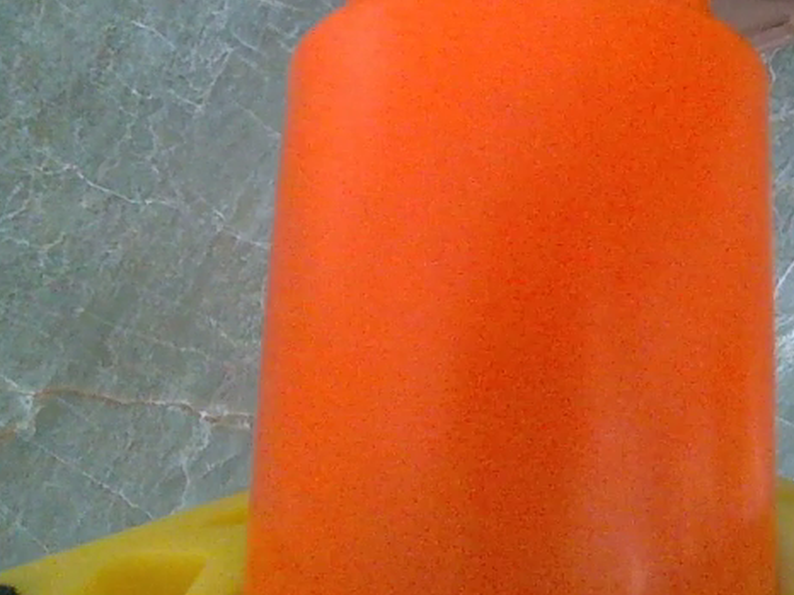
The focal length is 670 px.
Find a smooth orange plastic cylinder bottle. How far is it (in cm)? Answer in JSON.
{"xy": [515, 430], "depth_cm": 5.4}
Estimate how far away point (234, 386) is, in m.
0.136
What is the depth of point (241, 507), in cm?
7.8
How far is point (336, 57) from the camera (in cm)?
6.2
